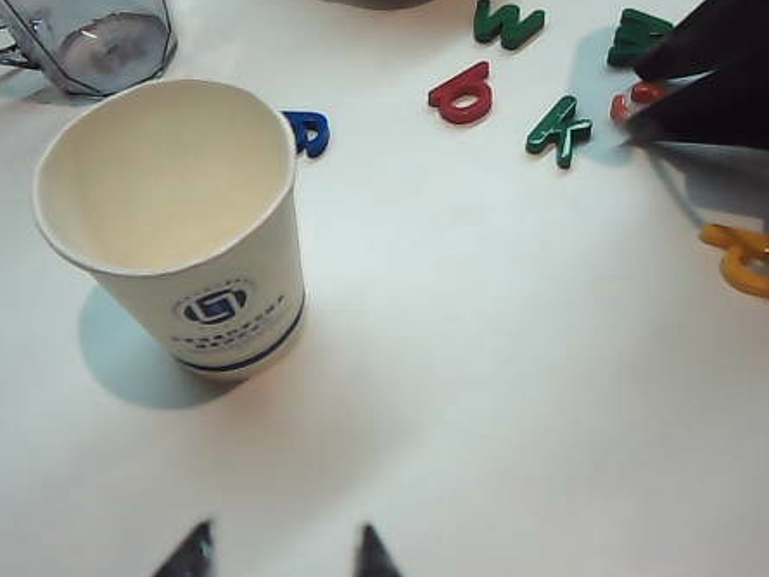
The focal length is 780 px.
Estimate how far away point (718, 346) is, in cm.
26.2
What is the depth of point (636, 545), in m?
0.23
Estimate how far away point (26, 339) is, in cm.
29.5
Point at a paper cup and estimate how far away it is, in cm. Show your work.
Pixel: (163, 189)
Endpoints: (88, 111), (303, 304)
Apparent size = sqrt((303 - 88)^2 + (304 - 111)^2) = 289 px
Actual size: about 9.2 cm
Distance = focal length * actual size / apparent size = 780 * 9.2 / 289 = 24.8 cm
